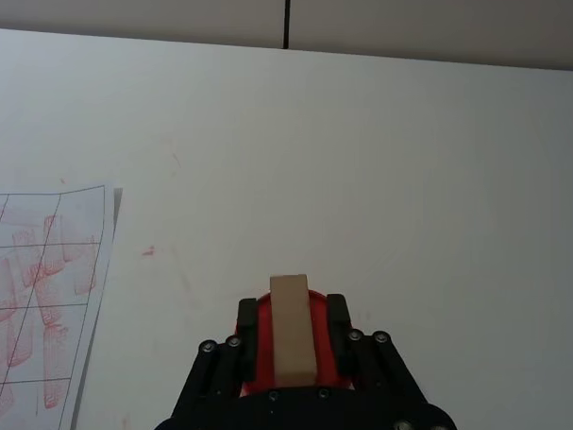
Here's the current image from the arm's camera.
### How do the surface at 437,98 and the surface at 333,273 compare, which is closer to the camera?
the surface at 333,273

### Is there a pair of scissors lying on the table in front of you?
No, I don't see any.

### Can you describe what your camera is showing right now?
My gripper is around a light wooden block with something round and red beneath it, over a white table where a sheet of paper with a grid and red smudges lies to the left.

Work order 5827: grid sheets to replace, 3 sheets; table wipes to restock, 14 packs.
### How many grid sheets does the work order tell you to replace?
The work order says to replace 3 sheets.

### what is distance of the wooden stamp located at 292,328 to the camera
151 mm

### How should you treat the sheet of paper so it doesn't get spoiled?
Avoid dragging anything across it, since it could crease, shift or pick up more red marks.

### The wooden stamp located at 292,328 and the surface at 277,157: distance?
154 mm

